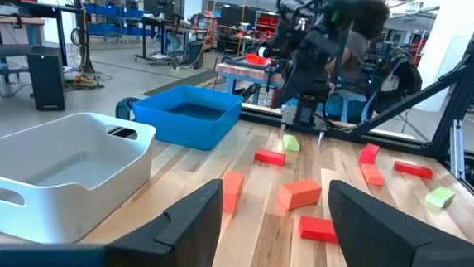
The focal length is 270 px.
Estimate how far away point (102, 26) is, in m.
4.092
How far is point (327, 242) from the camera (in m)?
0.354
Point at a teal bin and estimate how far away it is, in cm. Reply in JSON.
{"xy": [189, 128], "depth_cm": 53.2}
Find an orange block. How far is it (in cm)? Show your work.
Pixel: (299, 193)
Edge pixels: (278, 198), (320, 189)
Apparent size = √((320 - 278)² + (198 - 189)²) = 43 px
Physical size ≈ 6.8 cm
Depth = focal length × physical size / apparent size = 270 × 6.8 / 43 = 42.7 cm
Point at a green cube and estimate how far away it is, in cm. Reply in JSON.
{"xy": [441, 196], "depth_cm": 48.4}
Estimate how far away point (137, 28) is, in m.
4.389
